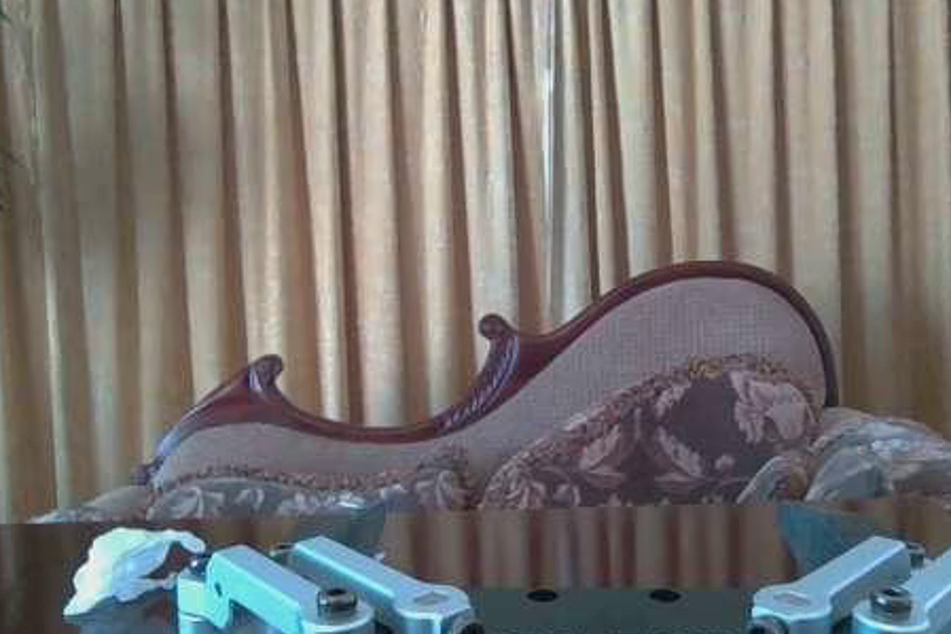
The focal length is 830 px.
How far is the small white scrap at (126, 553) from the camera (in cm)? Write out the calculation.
True span ≈ 5.0 cm
Edge pixels: (120, 529), (138, 595)
Span in pixels = √((138 - 120)² + (595 - 529)²) = 68 px
Distance = focal length · true span / span in pixels = 830 · 5.0 / 68 = 61.0 cm
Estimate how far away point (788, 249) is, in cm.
256.9
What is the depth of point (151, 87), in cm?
254.0
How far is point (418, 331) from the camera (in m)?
2.563
